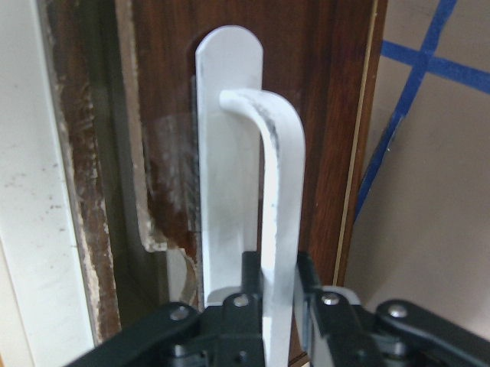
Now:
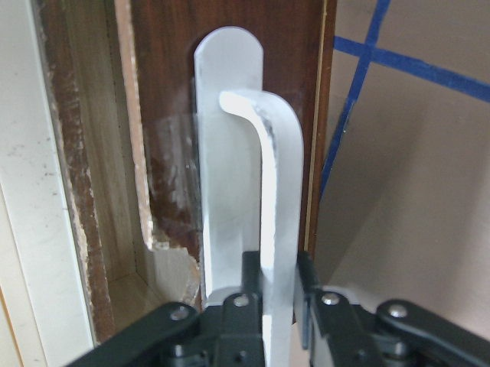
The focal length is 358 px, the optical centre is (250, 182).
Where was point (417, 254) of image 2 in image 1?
[471, 293]
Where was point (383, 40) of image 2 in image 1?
[444, 48]
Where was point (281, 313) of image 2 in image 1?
moved
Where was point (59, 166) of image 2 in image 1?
[67, 197]
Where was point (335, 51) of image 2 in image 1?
[382, 58]
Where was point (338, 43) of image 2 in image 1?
[387, 48]
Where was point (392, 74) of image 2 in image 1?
[453, 88]
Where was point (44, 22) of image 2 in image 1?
[53, 22]
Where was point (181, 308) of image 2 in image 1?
on the gripper
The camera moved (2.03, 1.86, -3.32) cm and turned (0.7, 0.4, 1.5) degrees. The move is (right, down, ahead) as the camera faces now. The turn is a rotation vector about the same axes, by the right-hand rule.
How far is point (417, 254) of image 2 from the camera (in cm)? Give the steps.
Same point in image 1: (471, 293)
Lens distortion: small
Without the rotation = (471, 293) rotated by (-0.7, -0.4, -1.5) degrees = (471, 292)
Disparity in x = 471 − 417 = 54 px
Pixels from centre = 471 − 250 = 221 px
Depth = (focal length × move right − pixels from centre × move ahead) / disparity = (358 × 2.03 − 221 × (-3.32)) / 54 = (726.74 − (-733.72)) / 54 = 1460.46 / 54 = 27.0 cm
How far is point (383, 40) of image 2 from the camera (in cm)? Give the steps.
Same point in image 1: (444, 48)
Lens distortion: small
Without the rotation = (444, 48) rotated by (-0.7, -0.4, -1.5) degrees = (436, 49)
Disparity in x = 436 − 383 = 53 px
Pixels from centre = 436 − 250 = 186 px
Depth = (focal length × move right − pixels from centre × move ahead) / disparity = (358 × 2.03 − 186 × (-3.32)) / 53 = (726.74 − (-617.52)) / 53 = 1344.26 / 53 = 25.4 cm
